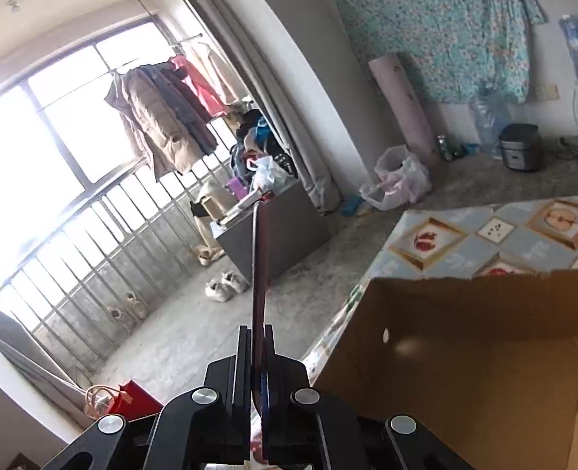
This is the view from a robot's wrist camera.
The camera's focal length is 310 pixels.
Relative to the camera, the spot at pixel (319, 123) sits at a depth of 1.77 metres.
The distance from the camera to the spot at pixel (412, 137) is 1.78 metres.
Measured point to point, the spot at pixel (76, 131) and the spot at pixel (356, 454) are 2.64 metres apart.
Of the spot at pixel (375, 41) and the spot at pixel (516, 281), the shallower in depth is the spot at pixel (516, 281).
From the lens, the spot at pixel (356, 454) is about 0.05 metres away.
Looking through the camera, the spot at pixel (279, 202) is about 1.59 metres away.
